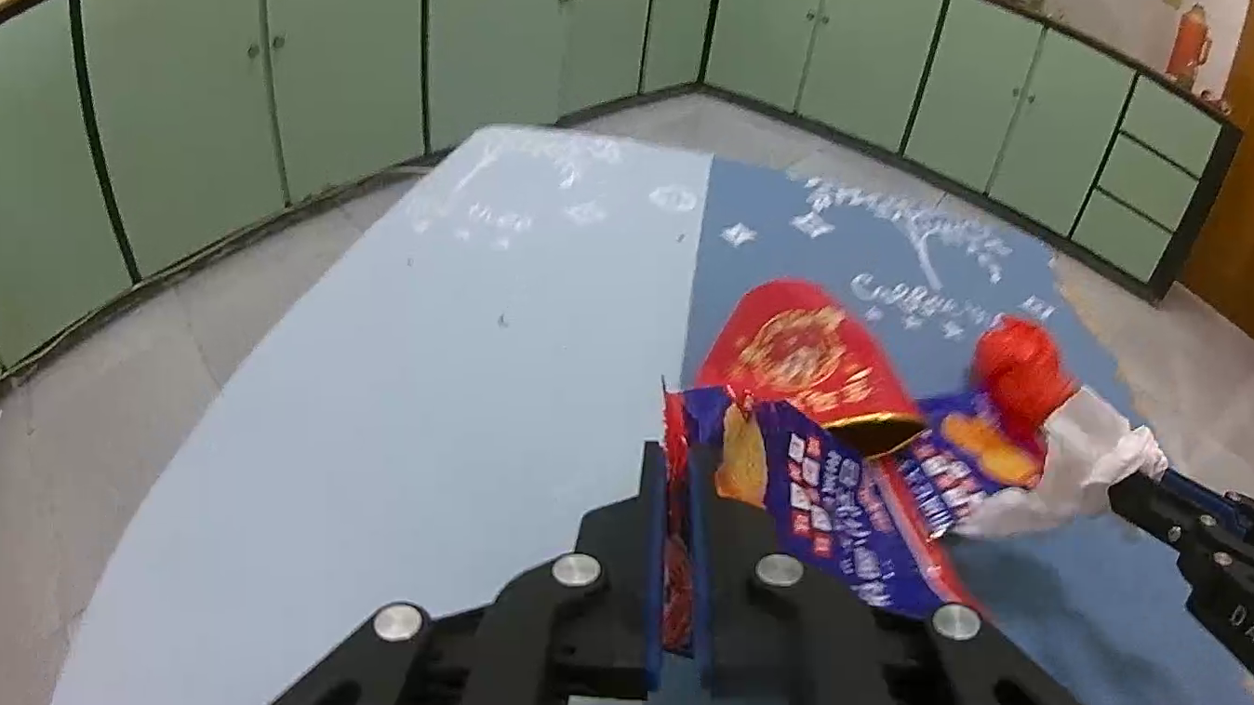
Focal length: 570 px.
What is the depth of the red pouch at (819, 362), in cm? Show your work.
Real size ~ 9.3 cm
Opposite edges: (725, 322), (917, 403)
Apparent size = sqrt((917 - 725)**2 + (403 - 322)**2) = 208 px
Distance from the camera = focal length * real size / apparent size = 570 * 9.3 / 208 = 25.5 cm
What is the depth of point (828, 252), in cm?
38.9
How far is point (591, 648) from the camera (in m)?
0.065
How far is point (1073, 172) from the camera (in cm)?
162.6
